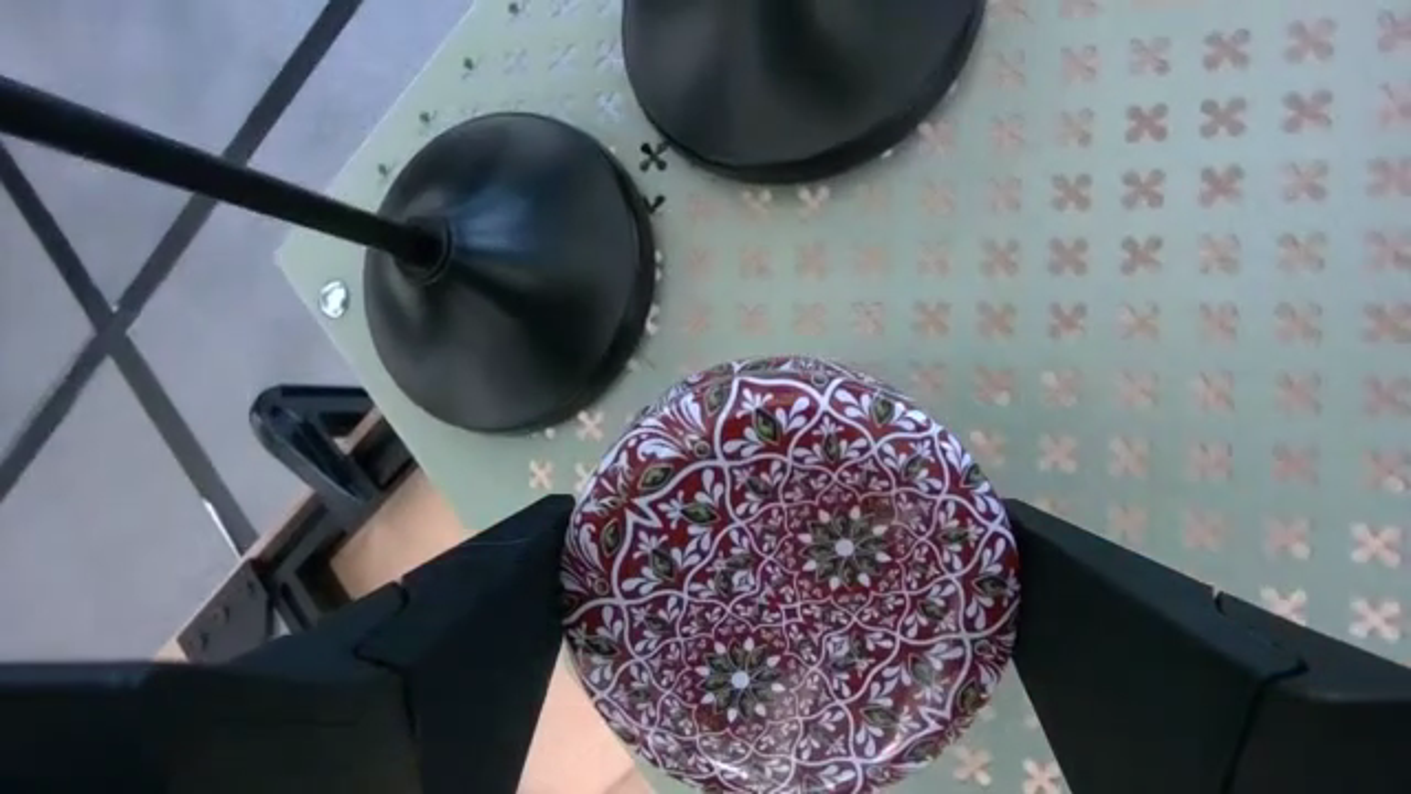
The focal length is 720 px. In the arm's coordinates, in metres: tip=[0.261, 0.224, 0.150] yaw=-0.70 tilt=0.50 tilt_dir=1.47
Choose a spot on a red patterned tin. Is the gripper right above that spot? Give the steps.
Red patterned tin: pixel (792, 578)
Where the gripper would land: (778, 528)
Offset right in the picture ≈ 0.005 m
Offset up in the picture ≈ -0.005 m
Picture right, in the arm's axes = (cos(yaw), sin(yaw)) = (cos(-0.70), sin(-0.70)) = (0.765, -0.644)
Picture up, in the arm's axes = (-sin(yaw), cos(yaw)) = (0.644, 0.765)
Move = offset right * picture right + offset up * picture up = 0.005 * (0.765, -0.644) + (-0.005) * (0.644, 0.765) = (0.001, -0.007) m
New position = tip + move = (0.261, 0.224) + (0.001, -0.007) = (0.262, 0.217) m
Length of the move = sqrt(0.001^2 + (-0.007)^2) = 0.007 m
Lined up (within 0.02 m)? 0.007 < 0.02, so yes
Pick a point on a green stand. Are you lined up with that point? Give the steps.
Green stand: pixel (1191, 265)
Where the gripper would land: (778, 528)
Offset right in the picture ≈ 0.063 m
Offset up in the picture ≈ 0.041 m
Picture right, in the arm's axes = (cos(yaw), sin(yaw)) = (cos(-0.70), sin(-0.70)) = (0.765, -0.644)
Picture up, in the arm's axes = (-sin(yaw), cos(yaw)) = (0.644, 0.765)
Move = offset right * picture right + offset up * picture up = 0.063 * (0.765, -0.644) + 0.041 * (0.644, 0.765) = (0.075, -0.009) m
New position = tip + move = (0.261, 0.224) + (0.075, -0.009) = (0.336, 0.215) m
Length of the move = sqrt(0.075^2 + (-0.009)^2) = 0.076 m
Lined up (within 0.02 m)? 0.076 >= 0.02, so no
